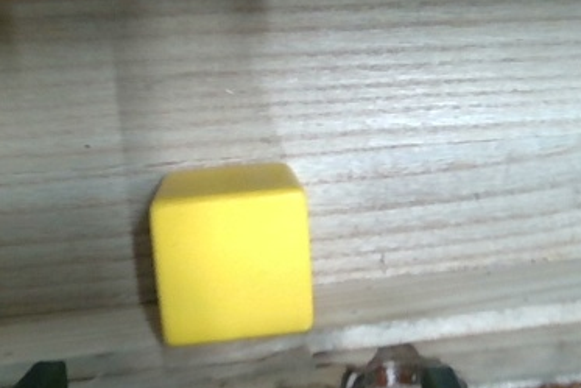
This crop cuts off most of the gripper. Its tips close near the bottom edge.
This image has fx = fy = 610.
side shift to align with the plain-faced yellow block = 0.8 cm to the left
Camera frame vertical offset sign from the gripper's centerline for the plain-faced yellow block = up
forward reach from fingertips to the plain-faced yellow block = 3.2 cm
